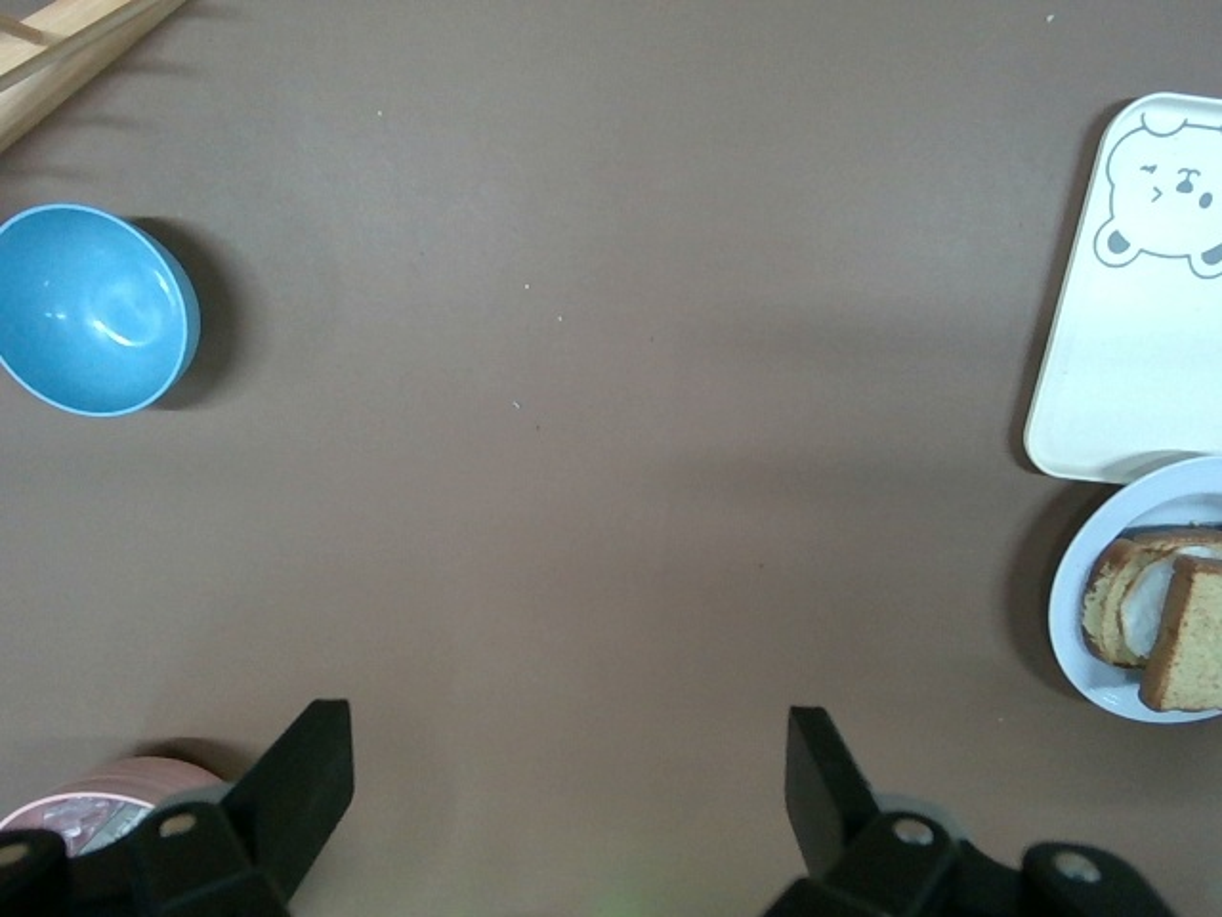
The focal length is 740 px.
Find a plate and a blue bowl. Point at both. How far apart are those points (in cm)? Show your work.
Plate: pixel (1127, 402), depth: about 55.1 cm
Blue bowl: pixel (100, 306), depth: about 51.2 cm
Offset in the image plane: about 74.7 cm
Depth offset = 55.1 - 51.2 = 3.9 cm
Distance = sqrt(offset in the image plane^2 + depth offset^2) = sqrt(74.7^2 + 3.9^2) = 74.8 cm
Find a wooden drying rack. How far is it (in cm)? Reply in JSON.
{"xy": [52, 48], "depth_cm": 45.2}
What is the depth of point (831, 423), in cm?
55.5
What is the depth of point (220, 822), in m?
0.107
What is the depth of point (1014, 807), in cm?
64.2
